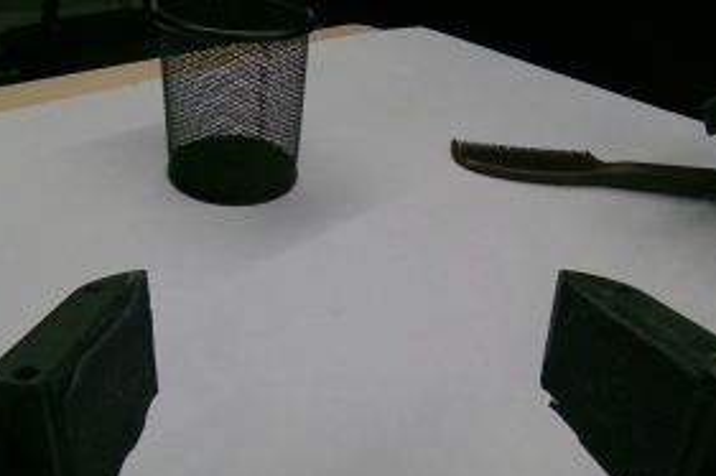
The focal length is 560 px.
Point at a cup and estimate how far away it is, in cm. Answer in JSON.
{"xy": [230, 42], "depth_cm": 26.8}
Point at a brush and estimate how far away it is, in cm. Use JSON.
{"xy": [551, 166], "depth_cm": 39.4}
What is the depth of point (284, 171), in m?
0.336
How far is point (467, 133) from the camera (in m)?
0.445
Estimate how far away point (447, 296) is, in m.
0.288
